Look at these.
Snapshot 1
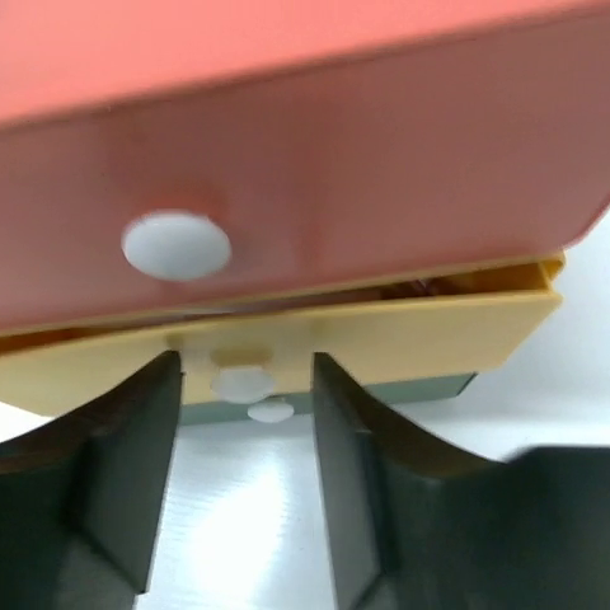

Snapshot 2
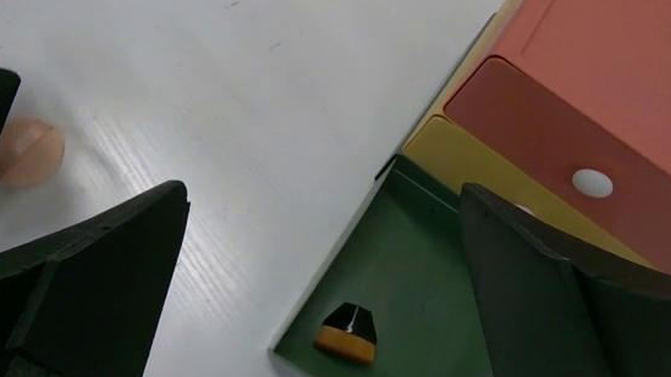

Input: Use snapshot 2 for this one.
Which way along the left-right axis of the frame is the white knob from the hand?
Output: right
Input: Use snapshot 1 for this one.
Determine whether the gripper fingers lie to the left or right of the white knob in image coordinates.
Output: right
